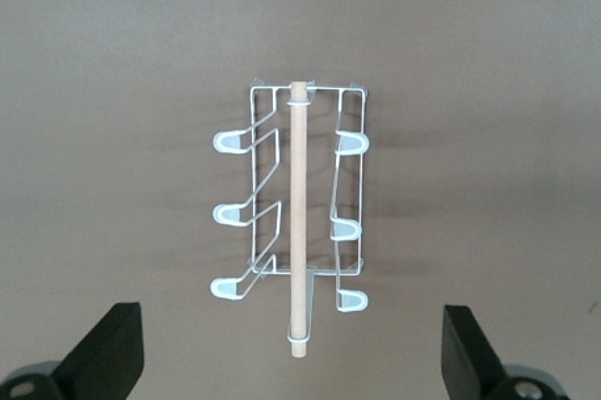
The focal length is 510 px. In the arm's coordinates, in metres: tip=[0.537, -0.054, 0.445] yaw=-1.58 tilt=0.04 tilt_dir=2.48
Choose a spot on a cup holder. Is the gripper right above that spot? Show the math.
Cup holder: at (294, 218)
Where the gripper would land: (325, 150)
Offset right in the picture ~ -0.024 m
Offset up in the picture ~ -0.035 m
Picture right, in the arm's axes = (cos(yaw), sin(yaw)) = (cos(-1.58), sin(-1.58)) = (-0.009, -1.000)
Picture up, in the arm's axes = (-sin(yaw), cos(yaw)) = (1.000, -0.009)
Move = offset right * picture right + offset up * picture up = -0.024 * (-0.009, -1.000) + (-0.035) * (1.000, -0.009) = (-0.035, 0.024) m
Goal = tip + move = (0.537, -0.054) + (-0.035, 0.024) = (0.502, -0.030) m
Distance to move = sqrt((-0.035)**2 + 0.024**2) = 0.042 m
Lined up (within 0.02 m)? 0.042 >= 0.02, so no
